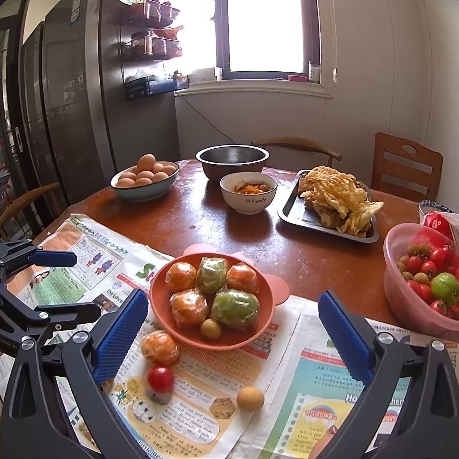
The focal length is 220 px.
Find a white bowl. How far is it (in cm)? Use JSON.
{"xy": [248, 204], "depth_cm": 39.6}
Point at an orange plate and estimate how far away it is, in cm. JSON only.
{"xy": [159, 293], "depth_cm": 25.7}
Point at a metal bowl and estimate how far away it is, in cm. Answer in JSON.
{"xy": [242, 156], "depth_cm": 60.6}
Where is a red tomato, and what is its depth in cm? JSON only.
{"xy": [159, 376], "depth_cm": 16.7}
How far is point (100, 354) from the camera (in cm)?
6.1
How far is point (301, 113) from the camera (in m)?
0.999
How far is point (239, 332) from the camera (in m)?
0.220
